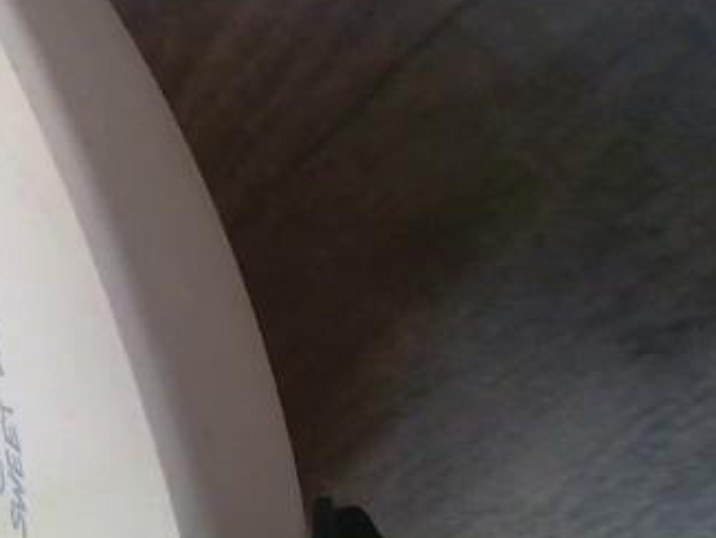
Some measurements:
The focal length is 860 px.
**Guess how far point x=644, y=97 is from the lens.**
0.108 meters

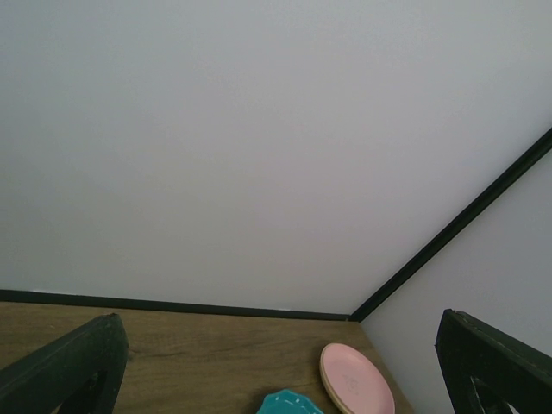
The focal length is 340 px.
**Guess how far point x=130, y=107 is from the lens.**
0.417 meters

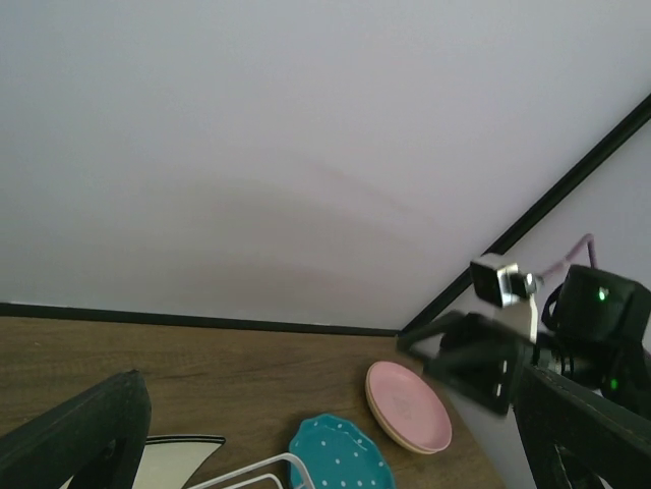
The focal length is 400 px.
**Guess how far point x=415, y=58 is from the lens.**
0.526 meters

